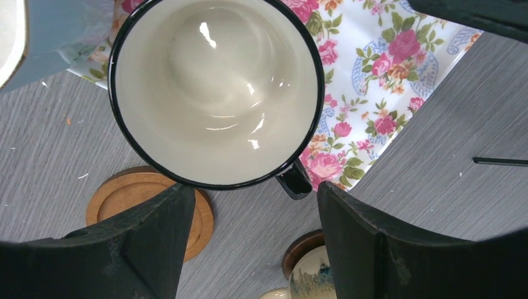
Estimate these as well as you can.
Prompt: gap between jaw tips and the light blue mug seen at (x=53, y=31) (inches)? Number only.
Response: 4.3

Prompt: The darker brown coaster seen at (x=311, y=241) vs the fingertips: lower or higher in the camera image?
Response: lower

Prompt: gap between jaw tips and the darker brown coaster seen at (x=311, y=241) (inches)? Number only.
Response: 6.3

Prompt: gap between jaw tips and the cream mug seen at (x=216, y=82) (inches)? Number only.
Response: 2.5

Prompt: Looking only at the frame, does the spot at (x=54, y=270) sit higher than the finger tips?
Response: no

